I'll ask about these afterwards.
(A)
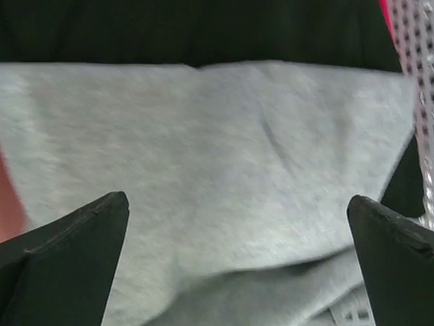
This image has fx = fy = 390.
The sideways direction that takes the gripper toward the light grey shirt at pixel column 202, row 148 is left.
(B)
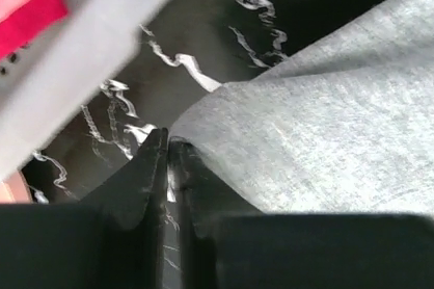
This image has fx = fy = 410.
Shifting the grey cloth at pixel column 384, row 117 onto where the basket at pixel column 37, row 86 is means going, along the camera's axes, 12.4 cm to the left, 1.2 cm up and 2.5 cm back.
